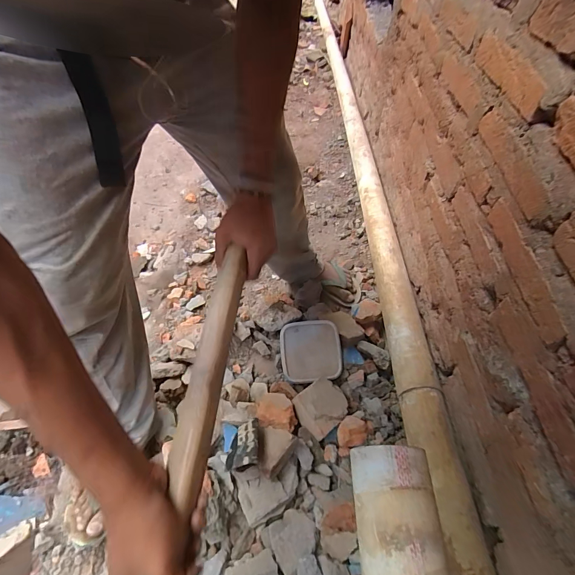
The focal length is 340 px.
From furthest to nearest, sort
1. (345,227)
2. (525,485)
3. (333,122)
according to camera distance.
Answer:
(333,122), (345,227), (525,485)

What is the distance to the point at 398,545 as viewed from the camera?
28.6 centimetres

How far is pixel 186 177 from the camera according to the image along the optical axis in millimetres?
1657

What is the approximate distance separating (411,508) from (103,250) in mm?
506

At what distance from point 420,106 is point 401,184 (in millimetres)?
205

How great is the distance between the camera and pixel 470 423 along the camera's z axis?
21.00 inches

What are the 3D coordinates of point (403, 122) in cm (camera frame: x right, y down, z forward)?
(31.4, -44.6, 92.0)

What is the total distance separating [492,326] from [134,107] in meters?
0.592

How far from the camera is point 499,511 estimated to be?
1.503ft

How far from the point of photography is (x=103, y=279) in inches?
20.53

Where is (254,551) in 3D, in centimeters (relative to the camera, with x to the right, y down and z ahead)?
(-6.4, 51.4, 66.3)

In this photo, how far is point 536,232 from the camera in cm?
39.3

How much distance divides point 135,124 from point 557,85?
1.712 ft

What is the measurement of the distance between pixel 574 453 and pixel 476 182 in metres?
0.377

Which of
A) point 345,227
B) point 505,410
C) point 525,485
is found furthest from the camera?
point 345,227

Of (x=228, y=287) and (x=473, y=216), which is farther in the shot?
(x=473, y=216)

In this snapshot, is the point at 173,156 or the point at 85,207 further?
the point at 173,156

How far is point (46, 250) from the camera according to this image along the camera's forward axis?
1.477ft

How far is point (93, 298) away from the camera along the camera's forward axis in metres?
0.514

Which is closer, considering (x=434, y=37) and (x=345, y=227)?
(x=434, y=37)

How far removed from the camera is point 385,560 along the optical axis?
0.285 meters

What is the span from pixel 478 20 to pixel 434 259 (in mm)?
393

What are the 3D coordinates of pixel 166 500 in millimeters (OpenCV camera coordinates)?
(-109, 191, 305)
